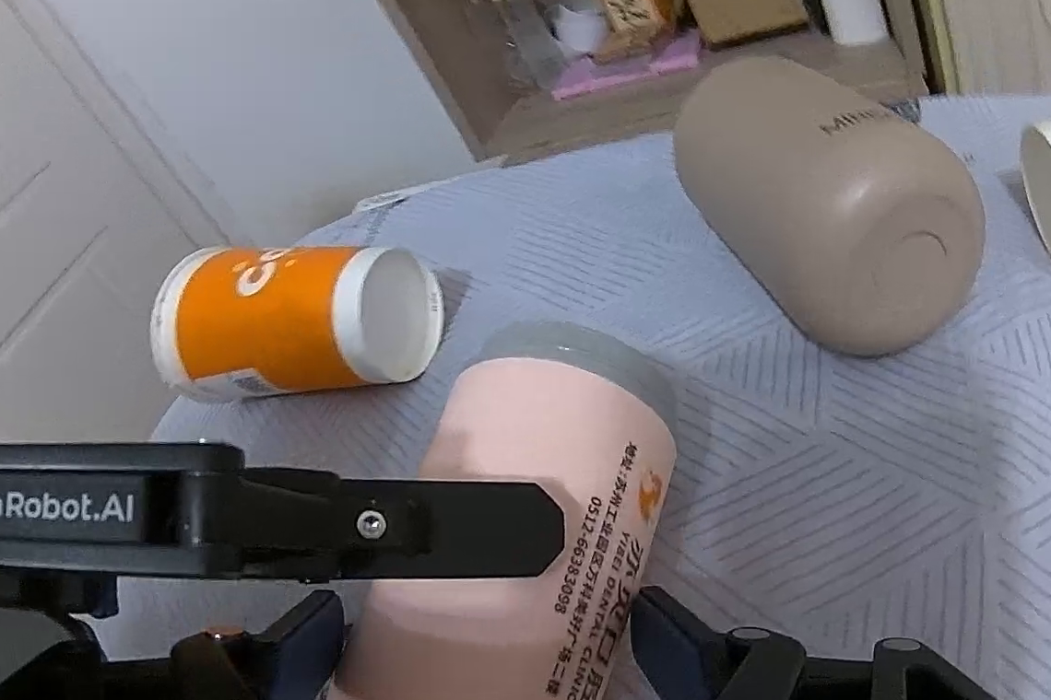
Now find how far the taupe tumbler near (833, 217) is from the orange paper cup near (299, 337).
[A] 17.3 inches [B] 8.5 inches
B
What's the actual width across the orange paper cup?
[A] 6.7 inches [B] 4.2 inches [C] 2.7 inches
C
